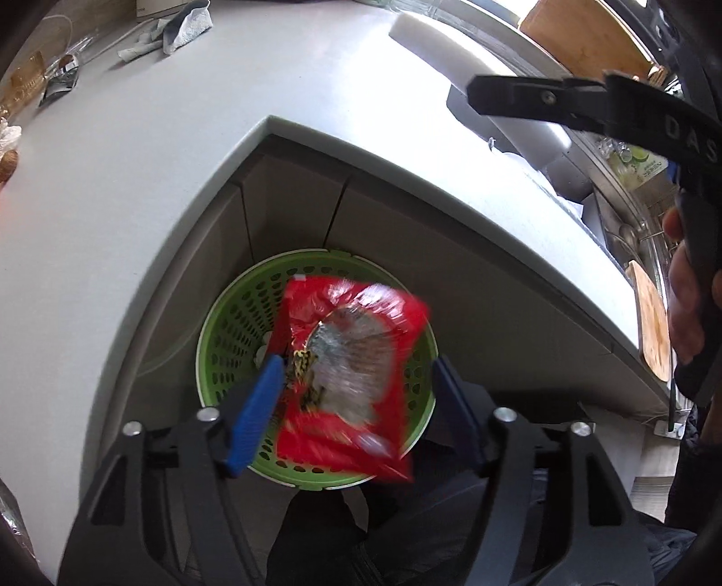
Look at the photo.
distance from camera to the spot at pixel [535, 327] (inches) = 12
distance from camera to the spot at pixel [128, 254] (inches) = 4
distance from camera to the spot at pixel [264, 154] (inches) = 8
distance from camera to the spot at pixel [149, 146] (inches) = 5
